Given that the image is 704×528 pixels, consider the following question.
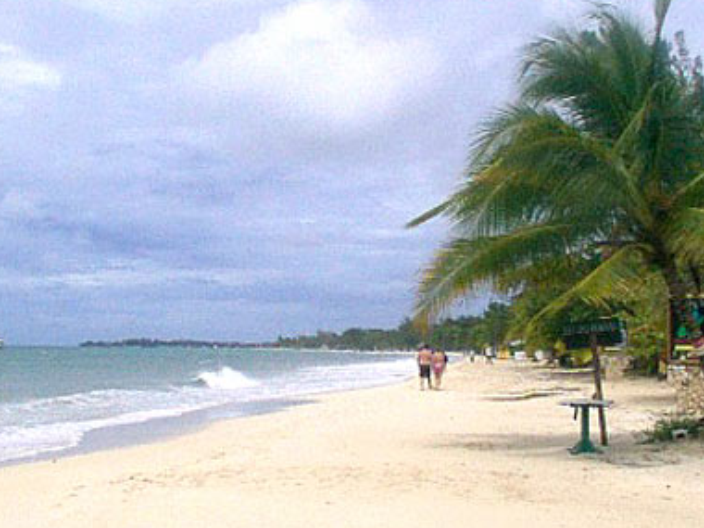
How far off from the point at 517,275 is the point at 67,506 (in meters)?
6.97

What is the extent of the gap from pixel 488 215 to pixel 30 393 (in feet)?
99.7

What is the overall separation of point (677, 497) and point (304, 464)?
4.64m

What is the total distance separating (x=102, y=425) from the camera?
24596 millimetres

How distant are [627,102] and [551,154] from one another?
1.53 m

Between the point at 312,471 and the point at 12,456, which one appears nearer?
the point at 312,471

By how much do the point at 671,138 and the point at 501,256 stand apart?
2.71 meters

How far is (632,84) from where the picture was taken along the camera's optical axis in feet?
46.9

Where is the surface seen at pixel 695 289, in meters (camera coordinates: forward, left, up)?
(15.93, -5.04, -0.38)

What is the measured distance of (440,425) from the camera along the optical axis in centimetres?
1990

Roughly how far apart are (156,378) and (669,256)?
47555 mm

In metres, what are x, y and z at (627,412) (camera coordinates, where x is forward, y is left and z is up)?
(21.04, -5.32, -2.86)

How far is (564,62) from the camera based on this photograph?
14.3m

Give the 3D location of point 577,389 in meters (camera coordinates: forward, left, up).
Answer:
(31.61, -6.55, -3.66)

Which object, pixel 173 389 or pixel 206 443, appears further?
pixel 173 389

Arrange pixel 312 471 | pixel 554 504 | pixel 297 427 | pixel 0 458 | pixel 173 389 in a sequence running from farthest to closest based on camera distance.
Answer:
pixel 173 389 → pixel 297 427 → pixel 0 458 → pixel 312 471 → pixel 554 504

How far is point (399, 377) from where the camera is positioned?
57.7 metres

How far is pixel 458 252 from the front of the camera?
1469 cm

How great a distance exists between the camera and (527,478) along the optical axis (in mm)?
12047

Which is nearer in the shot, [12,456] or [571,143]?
[571,143]

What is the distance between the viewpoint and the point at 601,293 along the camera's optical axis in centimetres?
1307

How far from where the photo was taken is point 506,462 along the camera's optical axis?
13591mm

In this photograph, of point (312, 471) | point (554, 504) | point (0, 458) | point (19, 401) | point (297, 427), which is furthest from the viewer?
point (19, 401)
